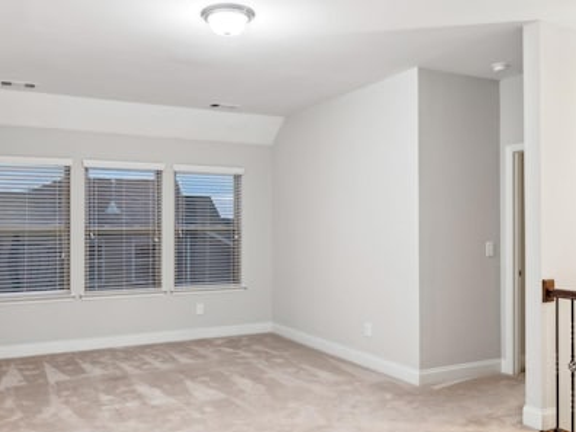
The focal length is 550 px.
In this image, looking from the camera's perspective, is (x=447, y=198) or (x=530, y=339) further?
(x=447, y=198)

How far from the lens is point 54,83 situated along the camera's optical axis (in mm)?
4953

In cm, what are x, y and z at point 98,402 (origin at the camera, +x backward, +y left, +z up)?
(-404, 143, -141)

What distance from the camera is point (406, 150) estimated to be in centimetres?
480

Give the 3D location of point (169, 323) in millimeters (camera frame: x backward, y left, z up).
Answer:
(-6242, 1368, -1239)

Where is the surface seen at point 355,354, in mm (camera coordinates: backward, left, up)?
(-5335, -639, -1327)

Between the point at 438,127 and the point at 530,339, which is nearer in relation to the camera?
the point at 530,339

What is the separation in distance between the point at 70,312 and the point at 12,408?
188 centimetres

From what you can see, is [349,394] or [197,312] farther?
[197,312]

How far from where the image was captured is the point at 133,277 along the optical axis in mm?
6137

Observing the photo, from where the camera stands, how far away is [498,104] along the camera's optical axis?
5.19 m

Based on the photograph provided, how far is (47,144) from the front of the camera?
5647 millimetres

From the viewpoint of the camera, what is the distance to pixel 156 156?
6.24m

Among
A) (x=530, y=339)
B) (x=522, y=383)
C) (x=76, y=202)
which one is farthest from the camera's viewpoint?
(x=76, y=202)

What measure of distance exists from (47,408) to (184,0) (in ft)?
9.75

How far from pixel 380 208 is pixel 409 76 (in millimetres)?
1169

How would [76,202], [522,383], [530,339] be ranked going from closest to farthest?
1. [530,339]
2. [522,383]
3. [76,202]

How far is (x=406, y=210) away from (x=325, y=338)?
5.86 feet

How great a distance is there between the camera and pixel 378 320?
16.7 feet

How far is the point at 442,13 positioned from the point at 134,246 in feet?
13.4

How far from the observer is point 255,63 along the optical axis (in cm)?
451

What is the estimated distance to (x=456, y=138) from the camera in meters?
4.91

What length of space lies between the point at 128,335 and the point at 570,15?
16.3 ft
